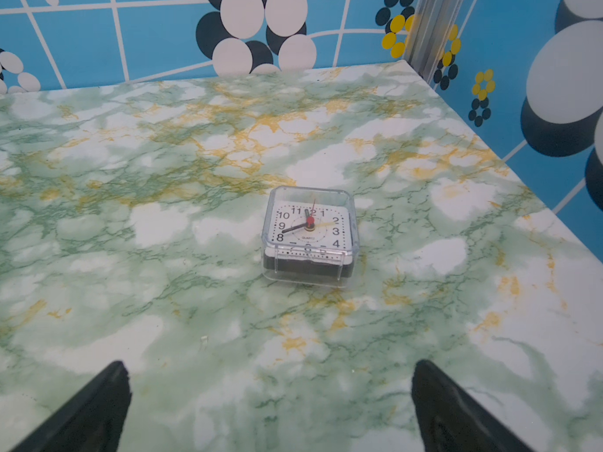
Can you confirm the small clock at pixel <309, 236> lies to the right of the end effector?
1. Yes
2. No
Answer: 1
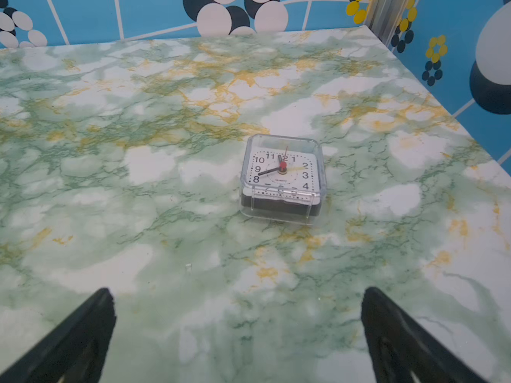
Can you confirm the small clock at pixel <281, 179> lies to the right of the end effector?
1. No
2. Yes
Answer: 2
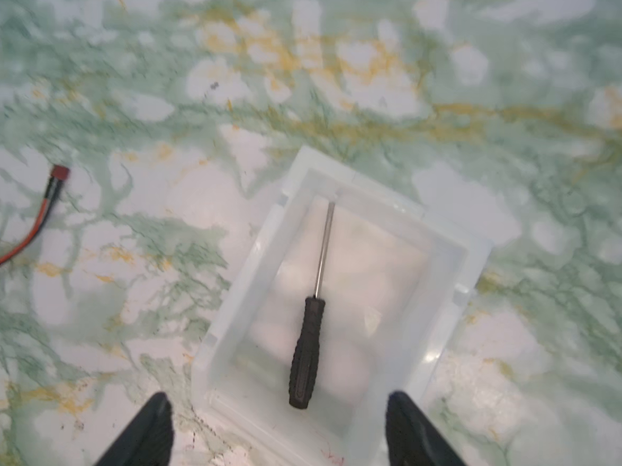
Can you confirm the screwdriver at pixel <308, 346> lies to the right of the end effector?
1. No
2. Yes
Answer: 2
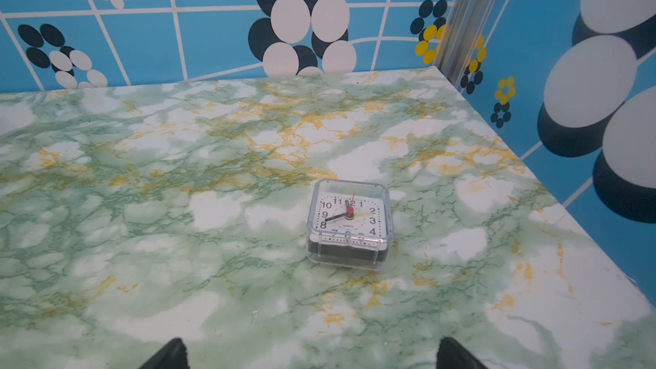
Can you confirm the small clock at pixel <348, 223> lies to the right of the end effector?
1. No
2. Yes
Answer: 2
